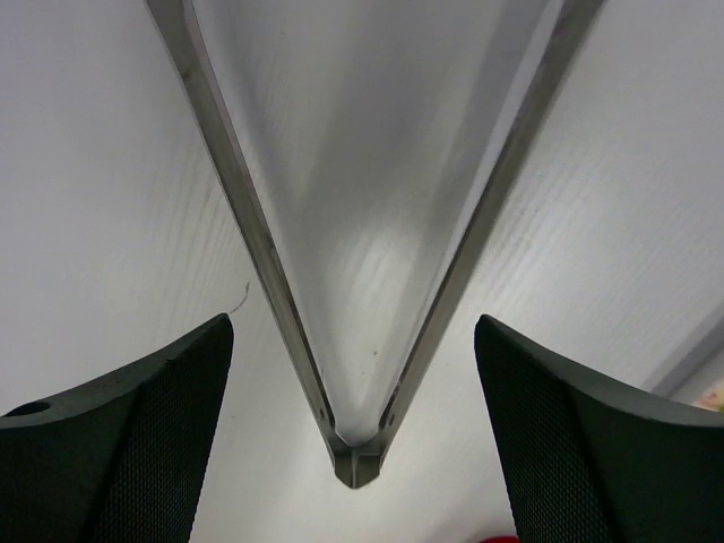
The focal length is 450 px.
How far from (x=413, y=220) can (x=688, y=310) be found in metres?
0.121

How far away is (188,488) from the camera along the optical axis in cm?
11.1

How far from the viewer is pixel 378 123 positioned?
151 millimetres

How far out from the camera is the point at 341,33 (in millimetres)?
138

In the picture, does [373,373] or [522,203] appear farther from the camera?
[373,373]

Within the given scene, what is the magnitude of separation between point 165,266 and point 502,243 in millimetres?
136

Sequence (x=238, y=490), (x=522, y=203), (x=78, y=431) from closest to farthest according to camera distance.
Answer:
1. (x=78, y=431)
2. (x=522, y=203)
3. (x=238, y=490)

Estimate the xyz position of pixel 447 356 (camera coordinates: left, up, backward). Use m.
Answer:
(-0.038, -0.037, -0.199)

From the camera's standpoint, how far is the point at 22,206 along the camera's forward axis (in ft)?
0.563

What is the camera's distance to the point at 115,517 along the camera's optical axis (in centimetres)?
7.8

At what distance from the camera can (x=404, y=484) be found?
0.244 m

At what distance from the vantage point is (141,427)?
0.087 metres

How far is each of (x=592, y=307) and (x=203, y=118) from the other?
0.167m

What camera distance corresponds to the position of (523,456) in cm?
10.9

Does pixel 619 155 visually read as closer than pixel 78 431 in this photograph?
No

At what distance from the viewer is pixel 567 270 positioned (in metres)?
0.174

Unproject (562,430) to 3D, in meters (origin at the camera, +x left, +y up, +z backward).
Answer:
(-0.040, -0.031, -0.088)

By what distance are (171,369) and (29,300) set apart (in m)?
0.141

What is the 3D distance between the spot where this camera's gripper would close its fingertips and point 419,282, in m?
0.043

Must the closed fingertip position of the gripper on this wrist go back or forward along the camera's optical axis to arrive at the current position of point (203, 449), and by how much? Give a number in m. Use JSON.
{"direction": "back", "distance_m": 0.028}

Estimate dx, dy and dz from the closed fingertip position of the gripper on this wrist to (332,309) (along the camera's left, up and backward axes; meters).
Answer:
(0.010, 0.003, -0.039)

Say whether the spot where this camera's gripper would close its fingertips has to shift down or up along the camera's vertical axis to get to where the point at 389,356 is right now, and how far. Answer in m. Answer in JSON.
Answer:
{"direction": "down", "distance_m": 0.019}

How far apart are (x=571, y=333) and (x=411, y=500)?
136mm

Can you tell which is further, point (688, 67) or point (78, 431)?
point (688, 67)

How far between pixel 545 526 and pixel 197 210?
14.9 cm

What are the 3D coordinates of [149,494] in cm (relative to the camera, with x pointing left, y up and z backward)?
(4.4, -4.5, -9.0)

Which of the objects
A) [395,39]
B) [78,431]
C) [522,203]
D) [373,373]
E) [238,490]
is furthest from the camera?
[238,490]
